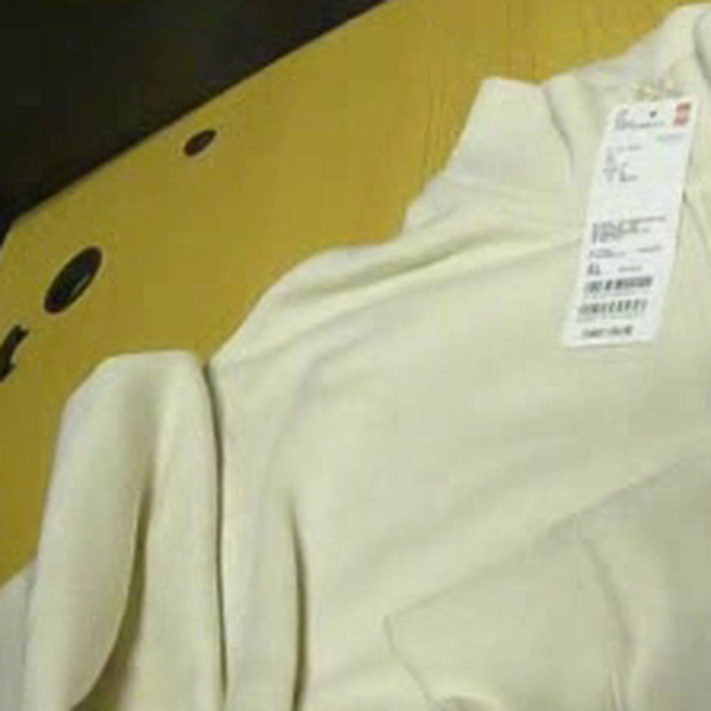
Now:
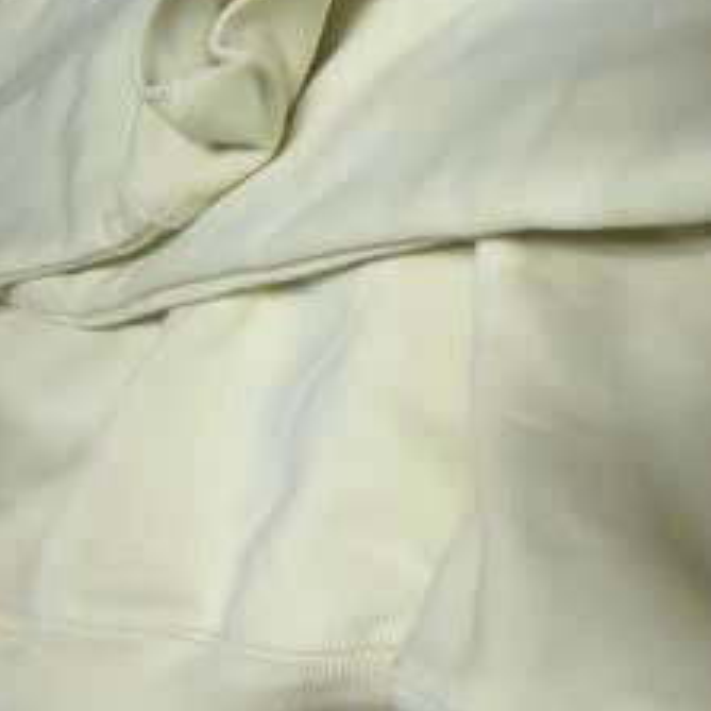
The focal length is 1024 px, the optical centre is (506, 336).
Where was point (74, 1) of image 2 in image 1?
[489, 436]
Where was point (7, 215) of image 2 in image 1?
out of view
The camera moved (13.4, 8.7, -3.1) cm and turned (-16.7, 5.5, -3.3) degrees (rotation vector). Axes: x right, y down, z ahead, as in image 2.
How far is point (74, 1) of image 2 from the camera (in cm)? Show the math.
Same point in image 1: (489, 436)
Lens distortion: too large to triangulate
Estimated depth ≈ 35.2 cm
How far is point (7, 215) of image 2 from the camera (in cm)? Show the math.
Same point in image 1: out of view, so can't triangulate
Estimated depth ≈ 28.4 cm
